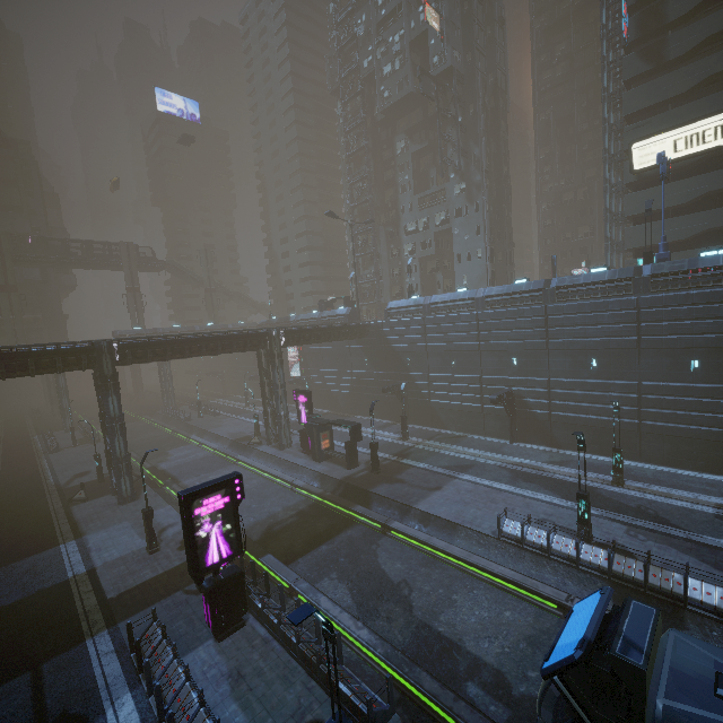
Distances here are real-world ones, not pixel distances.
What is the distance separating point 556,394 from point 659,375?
6756mm

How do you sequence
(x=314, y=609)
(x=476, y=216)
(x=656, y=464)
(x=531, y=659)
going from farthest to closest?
(x=476, y=216) → (x=656, y=464) → (x=531, y=659) → (x=314, y=609)

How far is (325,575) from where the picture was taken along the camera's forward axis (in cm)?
1864

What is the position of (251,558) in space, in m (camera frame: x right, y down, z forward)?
(-6.17, 11.05, 20.27)

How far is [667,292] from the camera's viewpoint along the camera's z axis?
24.2m

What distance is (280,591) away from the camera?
14.8 m

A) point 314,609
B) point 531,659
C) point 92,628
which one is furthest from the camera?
point 92,628

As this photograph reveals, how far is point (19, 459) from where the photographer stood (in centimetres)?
4053

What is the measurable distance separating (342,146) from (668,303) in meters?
56.2

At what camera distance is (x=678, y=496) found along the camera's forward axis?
69.6ft

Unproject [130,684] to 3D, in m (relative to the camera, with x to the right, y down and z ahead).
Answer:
(-7.92, 11.06, 12.40)

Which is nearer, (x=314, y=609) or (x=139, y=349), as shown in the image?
(x=314, y=609)

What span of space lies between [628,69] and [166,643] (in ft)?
170

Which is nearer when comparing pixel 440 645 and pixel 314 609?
pixel 314 609

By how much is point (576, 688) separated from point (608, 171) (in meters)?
45.8

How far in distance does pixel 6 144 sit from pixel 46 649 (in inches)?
3535

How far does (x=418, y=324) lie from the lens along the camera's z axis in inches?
1515

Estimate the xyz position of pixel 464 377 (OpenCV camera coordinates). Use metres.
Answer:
(10.10, 1.60, 35.31)

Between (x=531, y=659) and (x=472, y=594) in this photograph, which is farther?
(x=472, y=594)

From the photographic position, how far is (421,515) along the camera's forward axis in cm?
2209

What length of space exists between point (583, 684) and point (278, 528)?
19.4 meters

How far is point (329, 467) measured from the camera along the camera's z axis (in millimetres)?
30406

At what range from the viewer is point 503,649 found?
13.7 m
